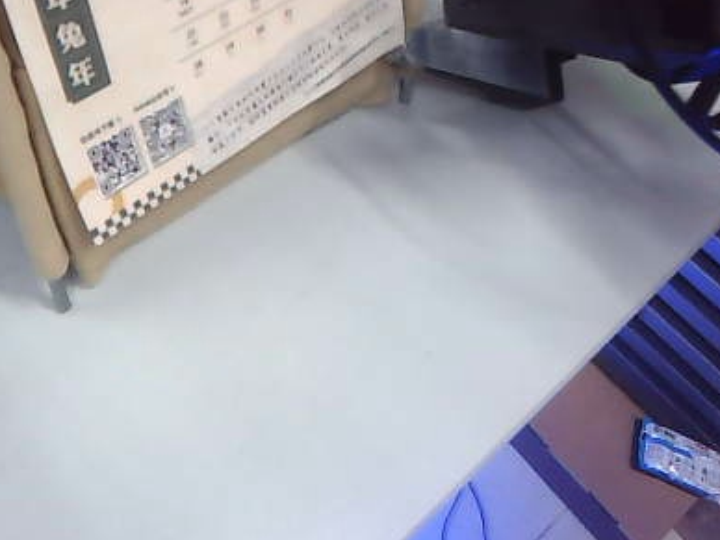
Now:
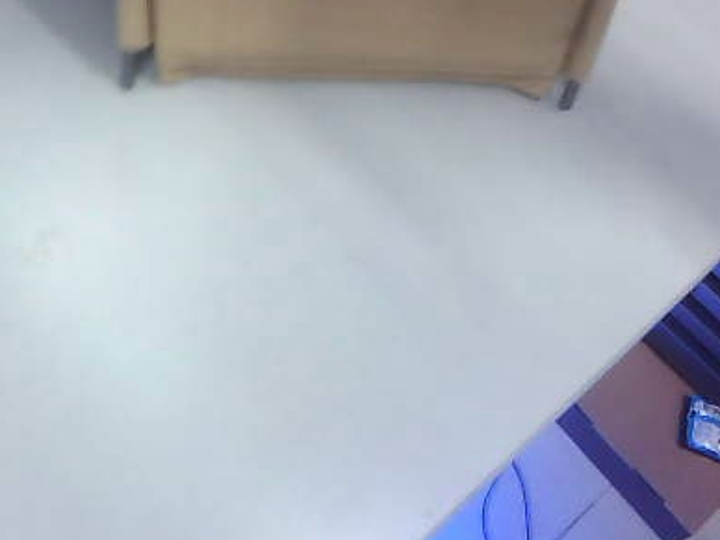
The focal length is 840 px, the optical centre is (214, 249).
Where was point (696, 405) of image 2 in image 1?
[647, 427]
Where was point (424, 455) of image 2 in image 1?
[378, 482]
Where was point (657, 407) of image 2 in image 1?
[610, 429]
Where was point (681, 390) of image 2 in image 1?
[633, 413]
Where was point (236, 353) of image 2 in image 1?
[192, 383]
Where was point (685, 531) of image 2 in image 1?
out of view
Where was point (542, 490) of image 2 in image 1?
[500, 514]
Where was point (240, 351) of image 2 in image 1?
[196, 381]
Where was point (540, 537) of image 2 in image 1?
out of view
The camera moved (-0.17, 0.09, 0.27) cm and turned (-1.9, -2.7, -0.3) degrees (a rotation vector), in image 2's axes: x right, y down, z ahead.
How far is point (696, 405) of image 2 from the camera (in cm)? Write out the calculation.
In image 1: (647, 427)
Lens distortion: small
Without the rotation = (647, 427) rotated by (1.9, 2.7, 0.3) degrees = (694, 405)
Parallax in x = 694 - 696 = -2 px, too small to triangulate
Depth by eye: about 120.5 cm
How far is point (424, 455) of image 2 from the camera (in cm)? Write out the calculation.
In image 1: (378, 482)
Lens distortion: small
Without the rotation = (378, 482) rotated by (1.9, 2.7, 0.3) degrees = (417, 455)
Parallax in x = 417 - 424 = -7 px, too small to triangulate
Depth by eye: about 26.7 cm
